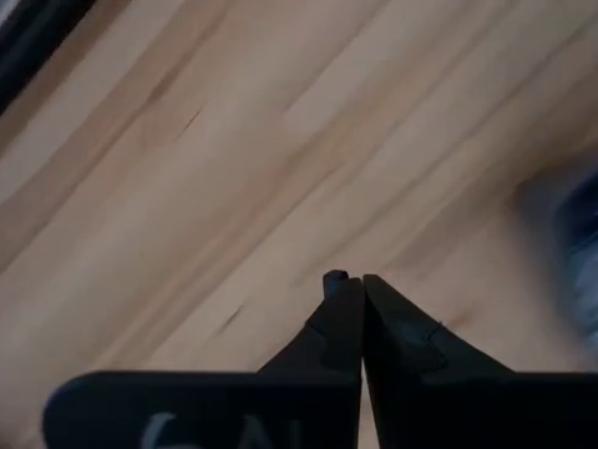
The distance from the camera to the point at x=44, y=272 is 29.6 centimeters.
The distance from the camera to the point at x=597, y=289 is 23.5 centimeters.
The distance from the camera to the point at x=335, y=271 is 26.4 centimeters.
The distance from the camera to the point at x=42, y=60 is 27.4 centimeters.
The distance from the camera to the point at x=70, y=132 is 28.1 centimeters.
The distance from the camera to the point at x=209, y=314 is 28.4 centimeters.
